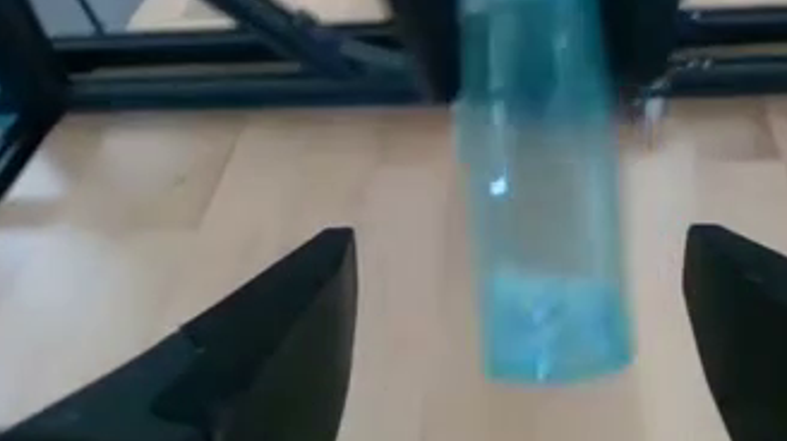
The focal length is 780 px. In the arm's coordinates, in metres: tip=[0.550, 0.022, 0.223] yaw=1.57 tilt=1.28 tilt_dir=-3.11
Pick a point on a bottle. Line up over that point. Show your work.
Bottle: at (538, 94)
Going straight down, the gripper lands at: (535, 263)
Gap right in the picture ~ 0.002 m
Gap up in the picture ~ 0.007 m
Picture right, in the arm's axes = (cos(yaw), sin(yaw)) = (cos(1.57), sin(1.57)) = (0.001, 1.000)
Picture up, in the arm's axes = (-sin(yaw), cos(yaw)) = (-1.000, 0.001)
Move = gap right * picture right + gap up * picture up = 0.002 * (0.001, 1.000) + 0.007 * (-1.000, 0.001) = (-0.007, 0.002) m
Target = tip + move = (0.550, 0.022) + (-0.007, 0.002) = (0.543, 0.024) m
Length of the move = sqrt((-0.007)**2 + 0.002**2) = 0.007 m
Lined up to begin with (within 0.02 m)? 0.007 < 0.02, so yes
